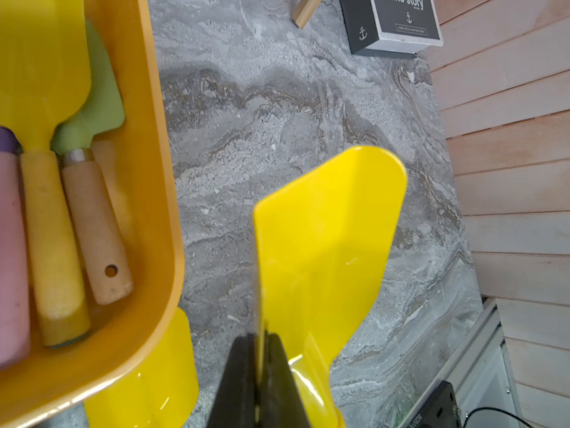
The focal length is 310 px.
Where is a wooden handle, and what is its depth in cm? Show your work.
Position in the image: (103, 250)
Endpoints: (79, 162), (116, 299)
Span in pixels = √((116 - 79)² + (299 - 162)²) = 142 px
Physical span ≈ 7.9 cm
Distance = focal length · physical span / span in pixels = 310 · 7.9 / 142 = 17.2 cm
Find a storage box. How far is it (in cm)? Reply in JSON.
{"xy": [390, 20], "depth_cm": 38.3}
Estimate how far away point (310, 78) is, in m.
0.35
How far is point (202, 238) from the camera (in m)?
0.25
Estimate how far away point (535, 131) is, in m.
0.48
